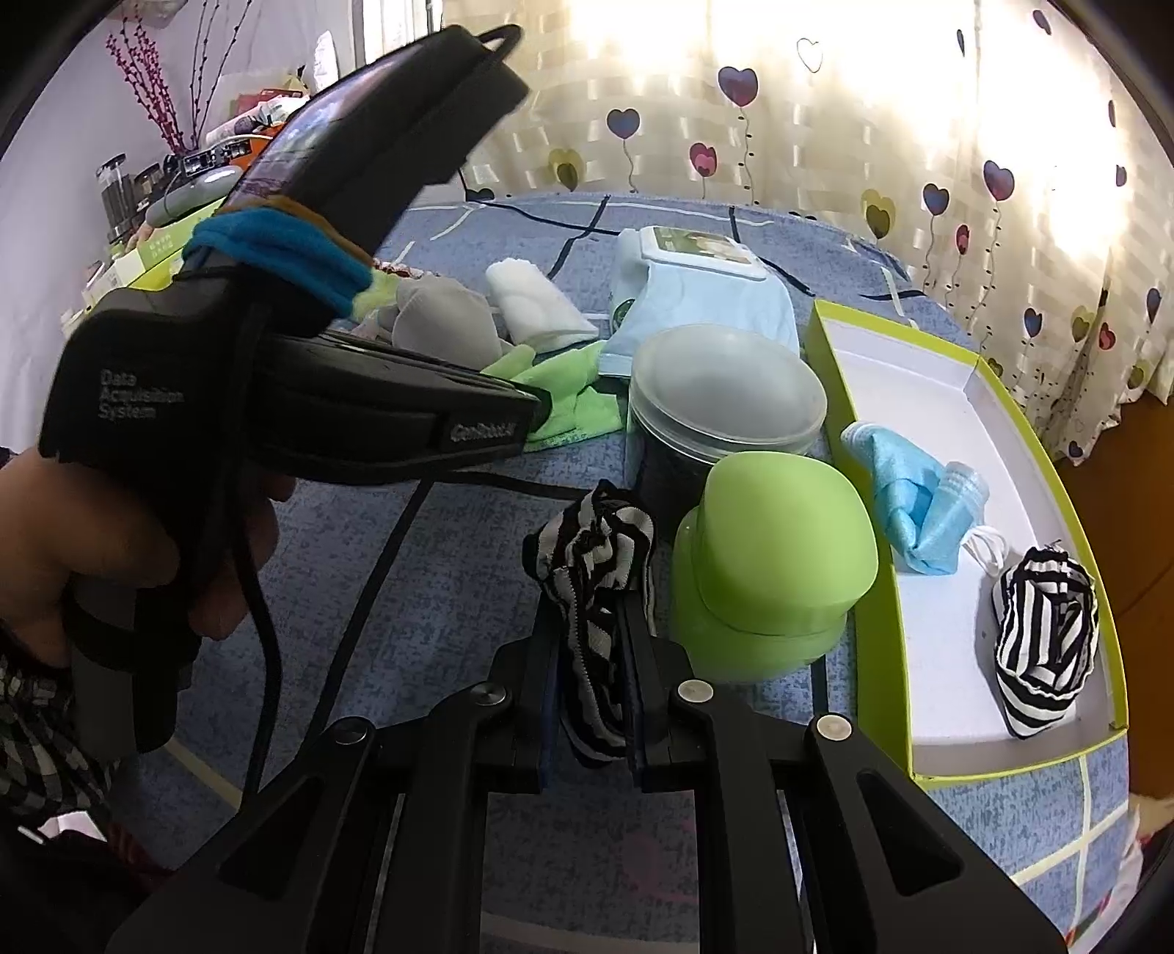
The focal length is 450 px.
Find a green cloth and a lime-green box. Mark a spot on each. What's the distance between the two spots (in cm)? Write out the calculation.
Green cloth: at (580, 412), depth ≈ 20.2 cm
Lime-green box: at (927, 697), depth ≈ 11.8 cm
Offset across the image ≈ 17.0 cm
Depth offset = 20.2 - 11.8 = 8.4 cm
Straight-line distance = √(offset across the image² + depth offset²) = √(17.0² + 8.4²) = 19.0 cm
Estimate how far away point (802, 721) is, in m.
0.121
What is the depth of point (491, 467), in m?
0.192
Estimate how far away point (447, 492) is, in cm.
18.4
